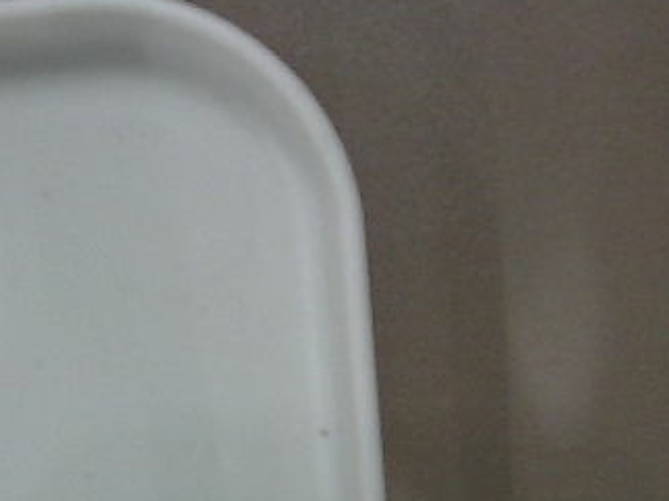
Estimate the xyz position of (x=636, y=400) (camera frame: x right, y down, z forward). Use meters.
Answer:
(0.047, 0.023, 0.151)

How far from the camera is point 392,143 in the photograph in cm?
14.2

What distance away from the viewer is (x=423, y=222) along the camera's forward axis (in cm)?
14.5

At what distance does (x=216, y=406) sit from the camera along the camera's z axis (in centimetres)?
14.6

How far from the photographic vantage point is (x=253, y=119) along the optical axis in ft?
0.458

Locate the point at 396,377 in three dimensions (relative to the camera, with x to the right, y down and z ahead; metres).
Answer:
(0.010, 0.020, 0.148)

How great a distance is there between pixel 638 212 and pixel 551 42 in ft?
0.094

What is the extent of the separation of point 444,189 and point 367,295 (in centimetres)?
2.0

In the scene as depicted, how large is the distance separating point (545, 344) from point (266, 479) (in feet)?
0.157

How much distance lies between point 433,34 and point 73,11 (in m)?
0.052

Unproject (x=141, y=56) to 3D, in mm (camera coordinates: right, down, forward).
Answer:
(-28, -28, 138)

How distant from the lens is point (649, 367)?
15.0cm

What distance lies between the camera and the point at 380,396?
14.9 cm

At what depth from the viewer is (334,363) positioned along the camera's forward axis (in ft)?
0.477

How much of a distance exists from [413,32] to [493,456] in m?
0.067

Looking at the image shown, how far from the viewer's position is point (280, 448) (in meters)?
0.148

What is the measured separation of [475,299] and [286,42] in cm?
4.8

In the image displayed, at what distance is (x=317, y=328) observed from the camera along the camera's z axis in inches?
5.70
